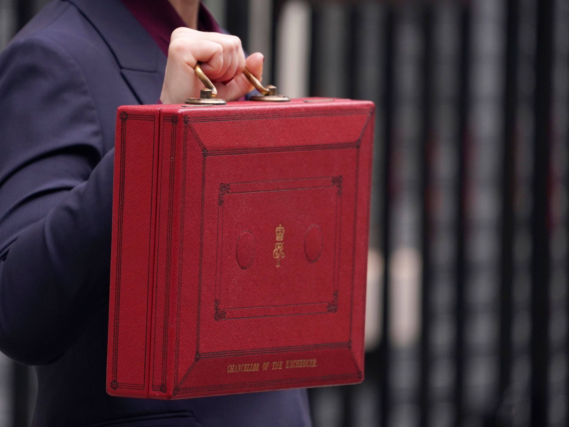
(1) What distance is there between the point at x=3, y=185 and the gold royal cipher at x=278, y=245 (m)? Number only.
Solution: 0.28
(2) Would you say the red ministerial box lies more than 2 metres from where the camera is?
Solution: no
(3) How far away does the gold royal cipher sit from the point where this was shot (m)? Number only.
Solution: 1.29
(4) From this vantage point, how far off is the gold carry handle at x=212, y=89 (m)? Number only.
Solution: 1.26
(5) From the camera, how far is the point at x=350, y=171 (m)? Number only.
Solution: 1.34
